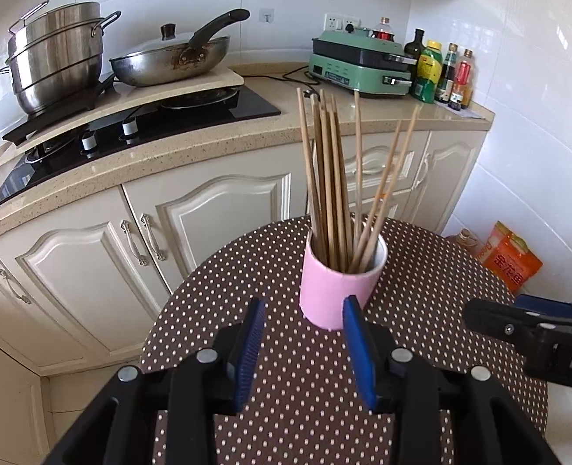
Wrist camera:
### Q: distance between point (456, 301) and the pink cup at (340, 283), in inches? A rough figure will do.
9

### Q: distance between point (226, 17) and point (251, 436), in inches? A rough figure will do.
21

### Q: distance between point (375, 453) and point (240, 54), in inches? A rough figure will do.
44

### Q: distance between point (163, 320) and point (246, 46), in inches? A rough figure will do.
37

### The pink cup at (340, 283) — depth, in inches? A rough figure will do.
9

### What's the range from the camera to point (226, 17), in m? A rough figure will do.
0.30

